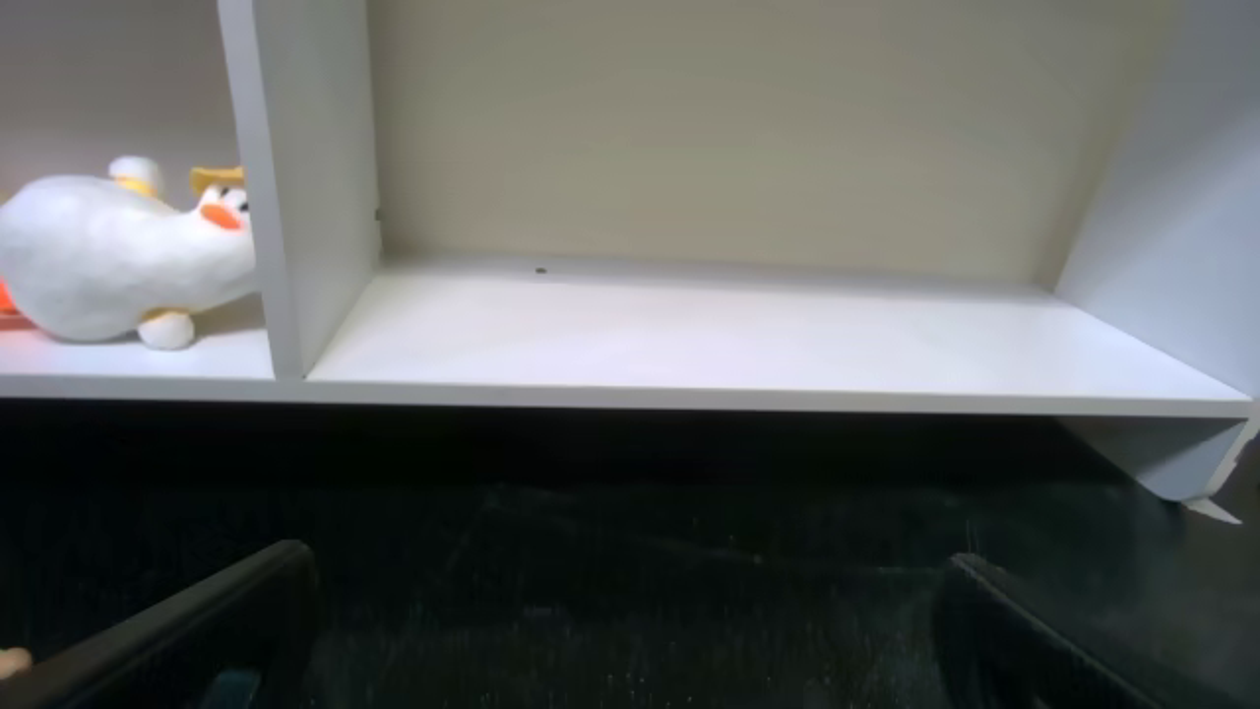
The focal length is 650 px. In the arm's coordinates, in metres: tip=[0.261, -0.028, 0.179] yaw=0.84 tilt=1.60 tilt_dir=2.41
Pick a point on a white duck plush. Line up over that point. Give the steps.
White duck plush: pixel (121, 264)
Going straight down, the gripper lands: below the image
Gap right in the image: about -0.229 m
Gap up in the image: about 0.197 m
Image right, in the arm's axes = (cos(yaw), sin(yaw)) = (cos(0.84), sin(0.84)) = (0.667, 0.745)
Image up, in the arm's axes = (-sin(yaw), cos(yaw)) = (-0.745, 0.667)
Move = gap right * image right + gap up * image up = -0.229 * (0.667, 0.745) + 0.197 * (-0.745, 0.667) = (-0.300, -0.039) m
New position = tip + move = (0.261, -0.028) + (-0.300, -0.039) = (-0.039, -0.067) m
Length of the move = sqrt((-0.300)^2 + (-0.039)^2) = 0.303 m
Lined up before the move (within 0.02 m)? 0.303 >= 0.02, so no
